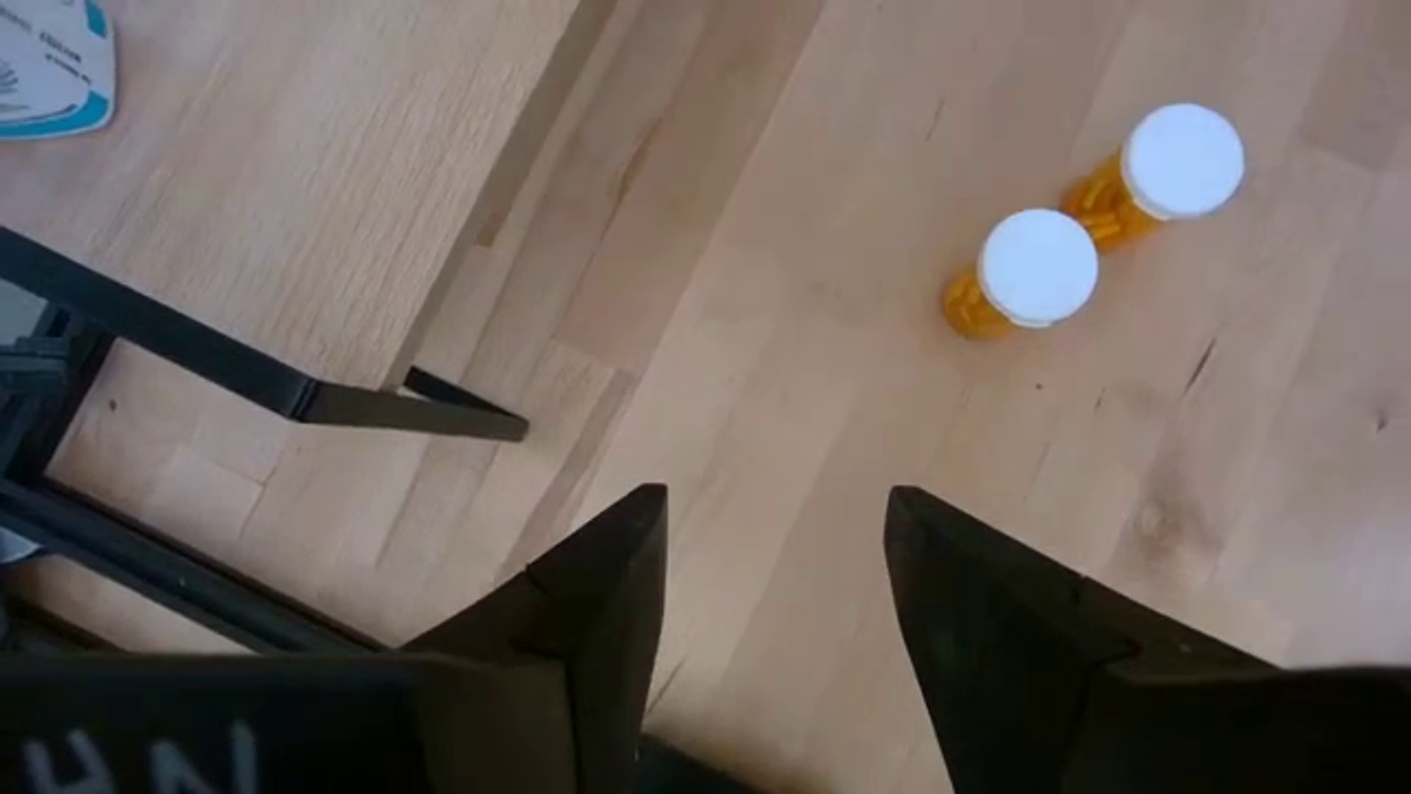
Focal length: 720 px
To get rid of the white cap at (1037,254) with a single half-width crop, which side should I cut away, left or right? Format: JSON -> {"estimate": "right"}
Ignoring the half of the frame that the white cap at (1037,254) is missing from, which half remains to look at, right or left? Format: JSON -> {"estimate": "right"}
